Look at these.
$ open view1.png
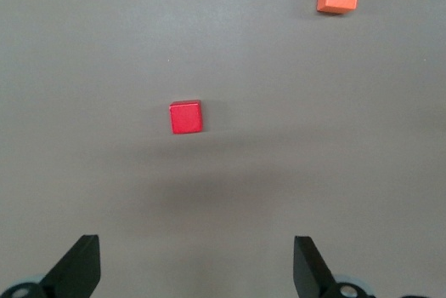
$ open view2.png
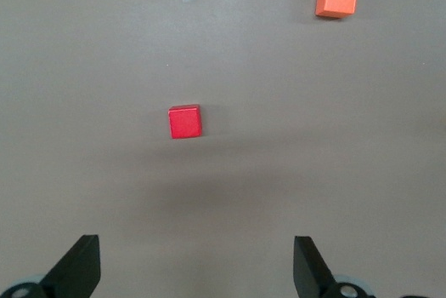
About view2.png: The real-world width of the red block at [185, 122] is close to 5.3 centimeters.
